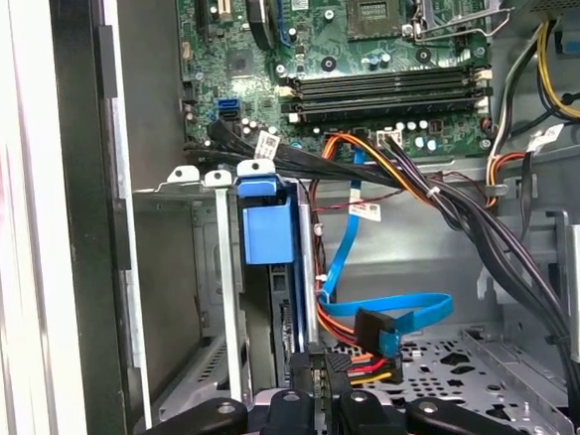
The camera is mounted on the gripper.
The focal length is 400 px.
[request] Estimate depth: point (503, 325).
[reply] 321 millimeters
[request] How far back from the lens is point (256, 52)?
[reply] 321 millimeters
[request] Tell me how far it is between point (235, 268) and point (256, 52).
[reply] 207 millimeters
[request] How much distance separates the camera from point (313, 107)?
[reply] 310 millimeters
[request] Guess how far point (175, 175) is from the lens.
[reply] 183 millimeters
[request] If you measured straight from point (313, 107) to point (503, 325) with a ruler, what would you get?
[reply] 236 millimeters
